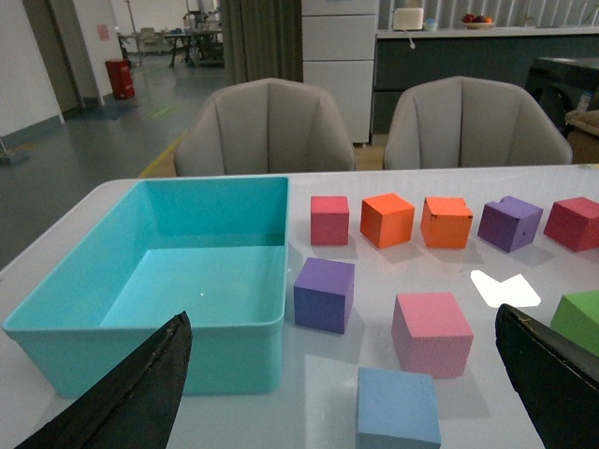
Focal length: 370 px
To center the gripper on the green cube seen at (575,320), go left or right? right
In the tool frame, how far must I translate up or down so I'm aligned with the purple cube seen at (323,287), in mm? 188 down
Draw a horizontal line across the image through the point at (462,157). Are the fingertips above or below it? below
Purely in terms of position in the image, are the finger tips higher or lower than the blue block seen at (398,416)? higher
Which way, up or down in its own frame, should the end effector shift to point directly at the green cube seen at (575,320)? down
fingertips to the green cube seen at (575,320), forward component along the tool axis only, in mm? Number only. 199
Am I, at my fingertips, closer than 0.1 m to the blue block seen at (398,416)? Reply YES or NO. NO
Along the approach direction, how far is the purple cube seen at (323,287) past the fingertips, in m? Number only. 0.242
